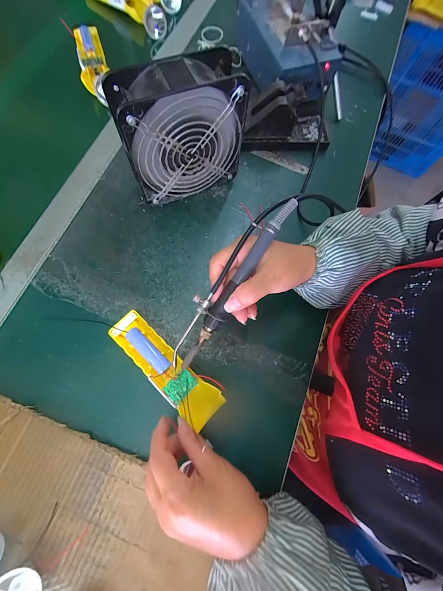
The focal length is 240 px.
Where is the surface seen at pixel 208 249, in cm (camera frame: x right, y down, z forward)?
(-1.9, -6.9, 35.5)

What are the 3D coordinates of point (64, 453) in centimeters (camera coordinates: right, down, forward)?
(-17.4, 17.5, 26.6)

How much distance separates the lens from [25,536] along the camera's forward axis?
244mm

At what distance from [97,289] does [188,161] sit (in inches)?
8.26

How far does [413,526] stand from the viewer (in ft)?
0.54

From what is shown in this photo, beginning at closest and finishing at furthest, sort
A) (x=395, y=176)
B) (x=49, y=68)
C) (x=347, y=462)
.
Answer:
(x=347, y=462), (x=49, y=68), (x=395, y=176)

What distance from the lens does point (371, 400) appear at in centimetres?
21.2

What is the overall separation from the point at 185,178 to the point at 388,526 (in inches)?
16.22

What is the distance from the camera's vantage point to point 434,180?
1205mm

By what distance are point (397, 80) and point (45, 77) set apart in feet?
4.19

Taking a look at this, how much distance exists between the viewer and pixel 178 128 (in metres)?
0.27

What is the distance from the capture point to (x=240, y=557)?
180mm

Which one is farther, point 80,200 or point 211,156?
point 80,200

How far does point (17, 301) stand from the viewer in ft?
1.03

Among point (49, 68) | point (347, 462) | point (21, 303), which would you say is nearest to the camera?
point (347, 462)

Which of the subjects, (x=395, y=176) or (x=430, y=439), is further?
(x=395, y=176)

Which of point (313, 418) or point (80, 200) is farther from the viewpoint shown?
point (80, 200)

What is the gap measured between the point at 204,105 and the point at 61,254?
264 millimetres

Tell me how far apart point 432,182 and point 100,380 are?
166.4cm

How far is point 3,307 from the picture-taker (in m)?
0.31

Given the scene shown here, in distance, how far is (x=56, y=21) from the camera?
73.0 centimetres

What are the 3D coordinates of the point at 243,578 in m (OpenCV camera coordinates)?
(0.016, 0.208, 0.177)

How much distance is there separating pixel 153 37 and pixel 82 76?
0.19 m
